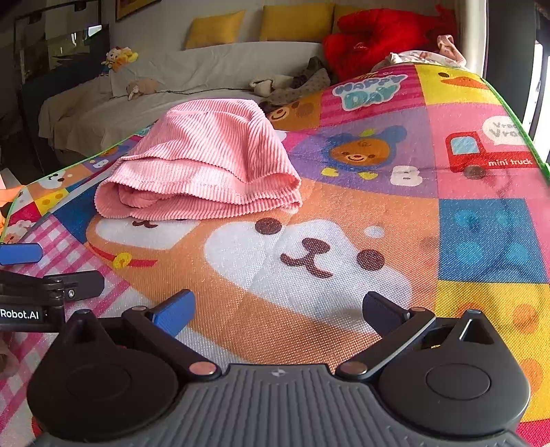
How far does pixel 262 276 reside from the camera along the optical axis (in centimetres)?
17.1

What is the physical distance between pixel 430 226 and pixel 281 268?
13.0 centimetres

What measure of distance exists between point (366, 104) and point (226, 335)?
0.41 meters

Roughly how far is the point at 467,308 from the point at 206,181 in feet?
0.73

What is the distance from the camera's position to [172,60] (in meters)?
1.26

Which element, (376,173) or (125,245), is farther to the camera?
(376,173)

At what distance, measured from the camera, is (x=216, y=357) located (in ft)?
0.41

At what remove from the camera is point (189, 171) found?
0.21 m

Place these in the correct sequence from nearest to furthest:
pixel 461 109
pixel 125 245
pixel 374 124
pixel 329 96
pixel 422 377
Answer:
pixel 422 377 < pixel 125 245 < pixel 461 109 < pixel 374 124 < pixel 329 96

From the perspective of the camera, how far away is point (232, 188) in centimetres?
22.5

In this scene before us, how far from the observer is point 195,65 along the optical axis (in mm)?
1199

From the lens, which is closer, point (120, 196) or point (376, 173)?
point (120, 196)

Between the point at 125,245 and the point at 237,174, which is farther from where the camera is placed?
the point at 237,174

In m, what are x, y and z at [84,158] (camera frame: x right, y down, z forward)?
(-1.074, -0.415, 1.082)

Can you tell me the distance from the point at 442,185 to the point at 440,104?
0.17m

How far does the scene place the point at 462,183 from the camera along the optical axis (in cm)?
20.7

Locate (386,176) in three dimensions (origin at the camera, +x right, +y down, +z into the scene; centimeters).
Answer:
(12.1, -6.3, 26.3)

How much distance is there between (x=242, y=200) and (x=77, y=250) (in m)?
0.16

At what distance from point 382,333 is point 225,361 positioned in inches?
3.22

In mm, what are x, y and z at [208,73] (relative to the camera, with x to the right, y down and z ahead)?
(-377, -877, 1178)

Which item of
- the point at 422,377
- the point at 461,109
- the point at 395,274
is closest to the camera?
the point at 422,377

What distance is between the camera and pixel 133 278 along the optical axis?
0.535 ft

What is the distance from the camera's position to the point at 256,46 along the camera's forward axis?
40.42 inches
